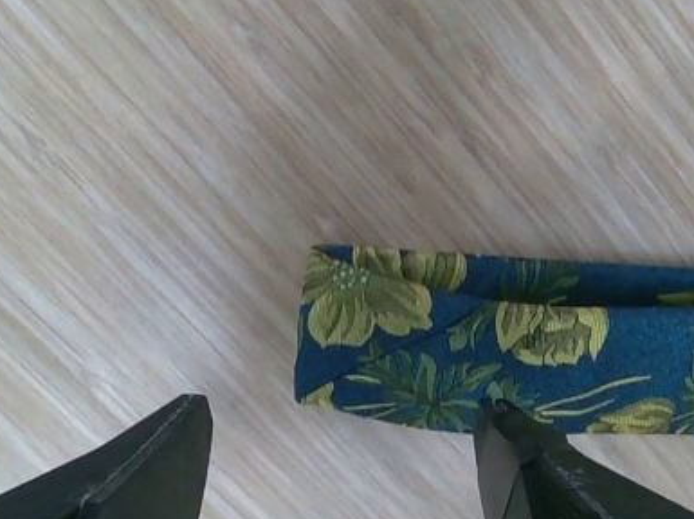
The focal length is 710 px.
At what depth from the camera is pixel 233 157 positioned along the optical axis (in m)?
0.171

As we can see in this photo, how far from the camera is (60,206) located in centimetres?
17.4

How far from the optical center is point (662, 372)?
16.7cm

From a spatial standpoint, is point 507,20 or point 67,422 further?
point 67,422

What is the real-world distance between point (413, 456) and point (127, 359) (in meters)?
0.080

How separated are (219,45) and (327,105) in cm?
2.8

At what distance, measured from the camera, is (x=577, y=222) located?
172 mm

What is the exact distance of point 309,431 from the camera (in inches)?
7.26

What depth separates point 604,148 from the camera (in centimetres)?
16.8

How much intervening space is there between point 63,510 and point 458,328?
0.346 feet

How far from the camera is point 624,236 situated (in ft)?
0.565

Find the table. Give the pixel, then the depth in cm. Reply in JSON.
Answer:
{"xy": [9, 130], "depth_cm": 17.1}

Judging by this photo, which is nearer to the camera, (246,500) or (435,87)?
(435,87)

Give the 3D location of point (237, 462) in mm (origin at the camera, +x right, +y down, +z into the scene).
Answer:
(-30, 55, 187)

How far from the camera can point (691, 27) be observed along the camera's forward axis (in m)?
0.163

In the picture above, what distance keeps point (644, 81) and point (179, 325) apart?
0.412 ft

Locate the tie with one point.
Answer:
(620,346)

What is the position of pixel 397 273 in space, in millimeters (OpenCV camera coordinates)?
(12, 3, 171)

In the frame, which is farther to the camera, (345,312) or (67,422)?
(67,422)
